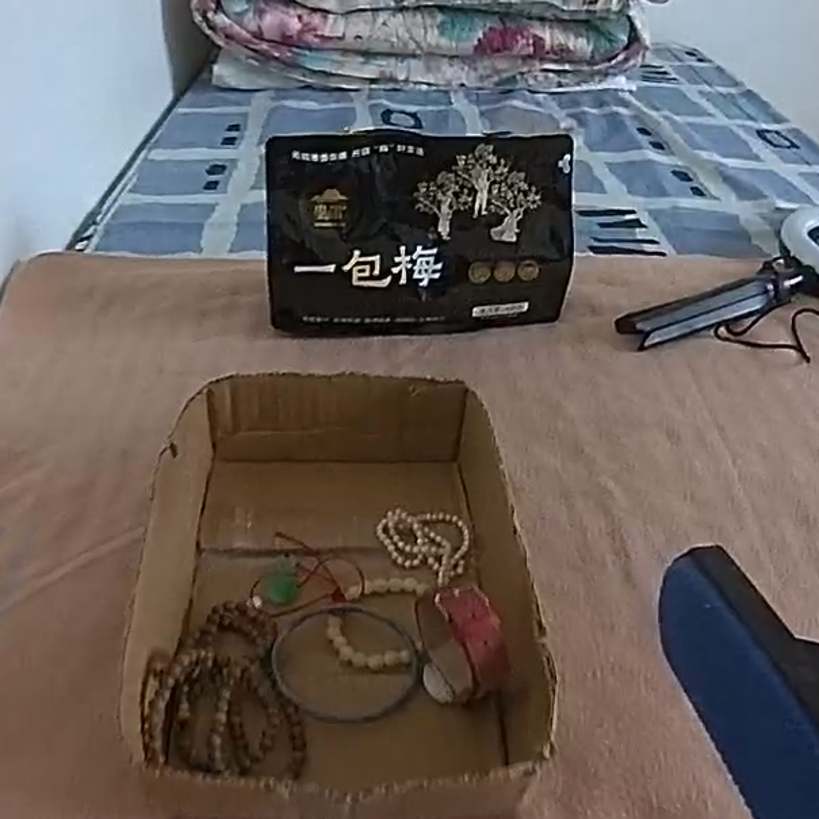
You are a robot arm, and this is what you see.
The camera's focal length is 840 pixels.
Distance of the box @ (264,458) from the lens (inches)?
20.1 in
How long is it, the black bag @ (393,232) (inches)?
9.1 in
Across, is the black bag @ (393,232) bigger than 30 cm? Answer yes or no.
no
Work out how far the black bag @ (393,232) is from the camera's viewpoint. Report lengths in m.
0.611 m
